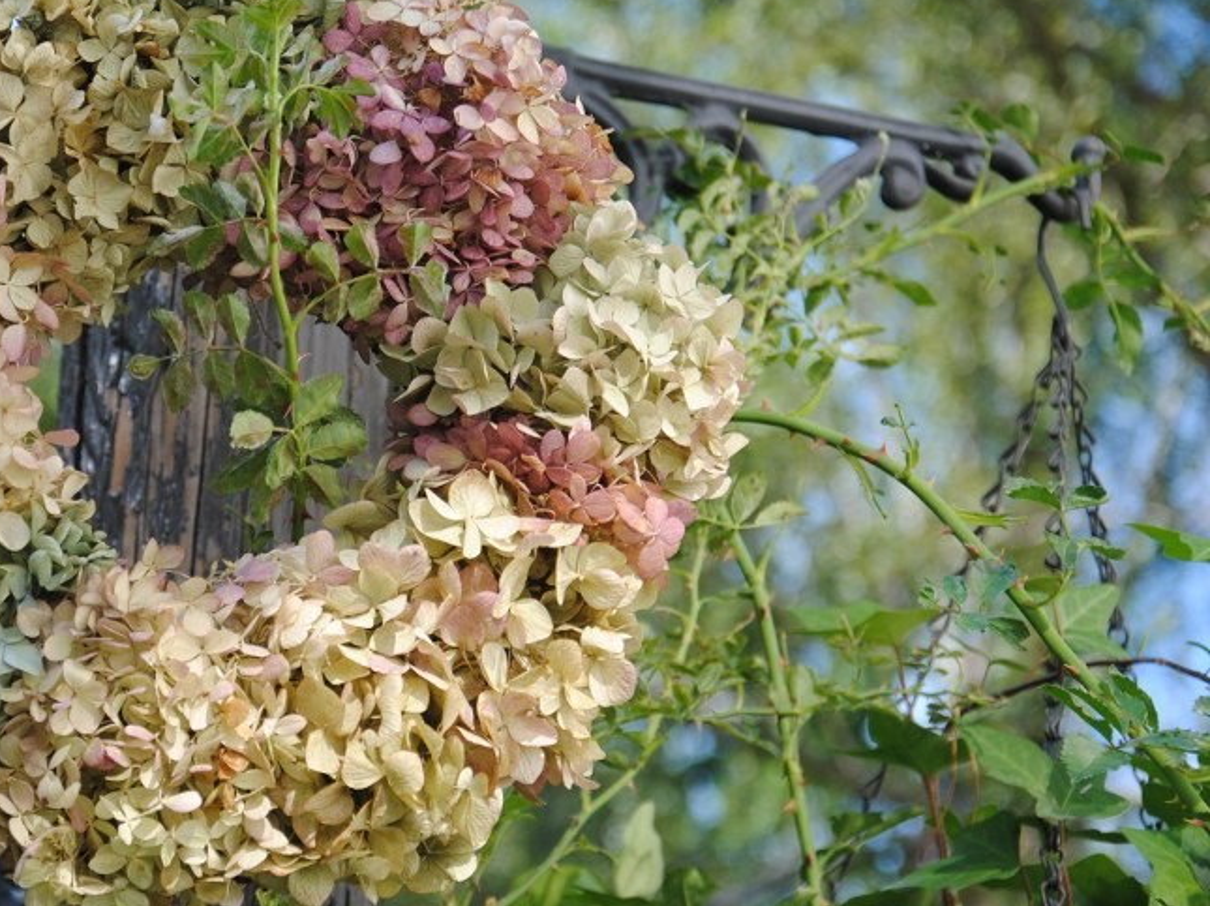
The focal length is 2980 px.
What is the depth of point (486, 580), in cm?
107.8
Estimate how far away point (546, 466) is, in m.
1.084
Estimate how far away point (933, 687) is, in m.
1.330
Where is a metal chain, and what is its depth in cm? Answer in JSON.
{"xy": [1058, 462], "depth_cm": 132.4}
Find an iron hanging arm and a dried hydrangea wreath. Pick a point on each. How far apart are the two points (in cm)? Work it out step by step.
Iron hanging arm: pixel (871, 134), depth ≈ 147.0 cm
Dried hydrangea wreath: pixel (301, 216), depth ≈ 112.7 cm
Offset across the image ≈ 29.5 cm
Depth offset = 147.0 - 112.7 = 34.3 cm
Total distance = √(offset across the image² + depth offset²) = √(29.5² + 34.3²) = 45.2 cm
